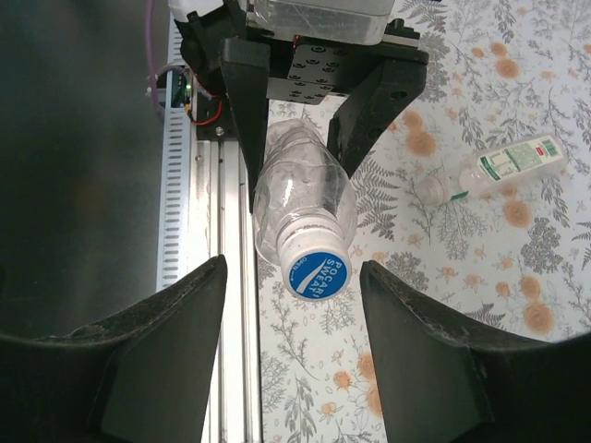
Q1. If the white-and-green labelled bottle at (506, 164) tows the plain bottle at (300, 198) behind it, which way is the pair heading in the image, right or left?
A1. Right.

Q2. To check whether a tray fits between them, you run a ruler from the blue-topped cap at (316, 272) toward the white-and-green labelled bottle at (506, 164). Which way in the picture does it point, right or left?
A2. Right.

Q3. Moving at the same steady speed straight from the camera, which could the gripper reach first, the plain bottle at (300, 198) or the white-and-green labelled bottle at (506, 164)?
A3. The plain bottle.

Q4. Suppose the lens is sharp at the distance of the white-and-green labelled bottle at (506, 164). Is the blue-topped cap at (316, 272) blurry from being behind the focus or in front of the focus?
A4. In front of the focus.

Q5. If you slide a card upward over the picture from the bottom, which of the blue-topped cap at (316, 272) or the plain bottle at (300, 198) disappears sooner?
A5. The blue-topped cap.

